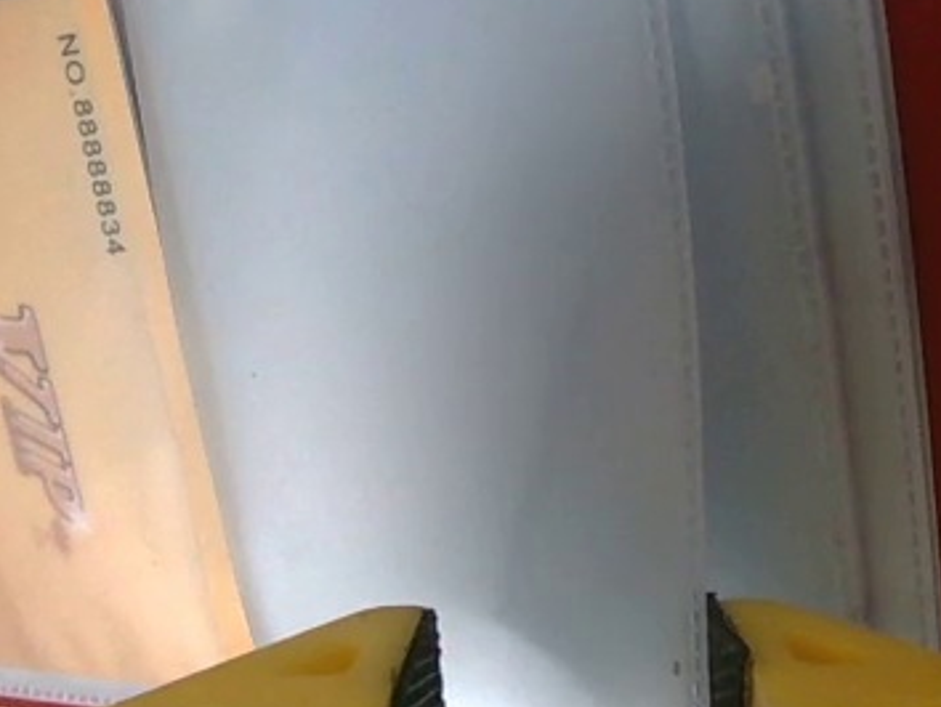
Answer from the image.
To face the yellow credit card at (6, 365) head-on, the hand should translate 7 centimeters to the left and 0 centimeters up.
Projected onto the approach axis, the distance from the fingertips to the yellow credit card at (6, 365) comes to 4 centimeters.
